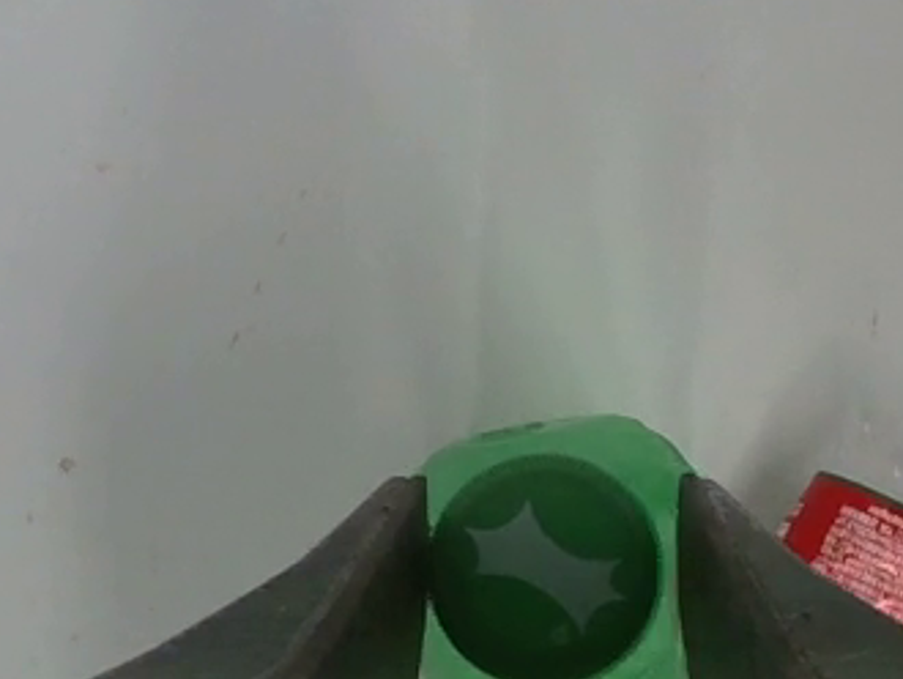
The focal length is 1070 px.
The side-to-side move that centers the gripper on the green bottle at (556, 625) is 0.001 m to the right.
